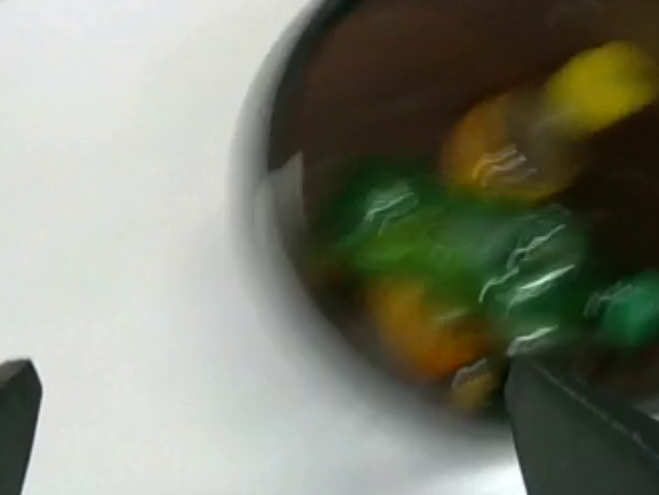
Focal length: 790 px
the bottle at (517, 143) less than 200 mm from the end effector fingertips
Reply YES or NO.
NO

